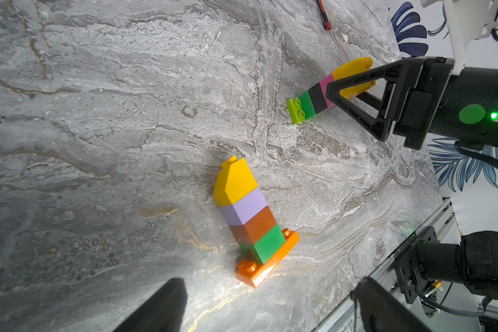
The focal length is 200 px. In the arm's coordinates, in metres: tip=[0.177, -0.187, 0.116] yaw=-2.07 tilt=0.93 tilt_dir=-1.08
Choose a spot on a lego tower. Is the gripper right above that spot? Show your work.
Lego tower: pixel (250, 218)
Going straight down, the gripper lands at: (199, 263)
Gap right in the image ~ 0.033 m
Gap up in the image ~ 0.035 m
Image right, in the arm's axes = (cos(yaw), sin(yaw)) = (cos(-2.07), sin(-2.07)) = (-0.479, -0.878)
Image up, in the arm's axes = (-sin(yaw), cos(yaw)) = (0.878, -0.479)
Move = gap right * image right + gap up * image up = 0.033 * (-0.479, -0.878) + 0.035 * (0.878, -0.479) = (0.015, -0.046) m
Target = tip + move = (0.177, -0.187) + (0.015, -0.046) = (0.192, -0.233) m
Length of the move = sqrt(0.015**2 + (-0.046)**2) = 0.048 m
Lined up (within 0.02 m)? 0.048 >= 0.02, so no
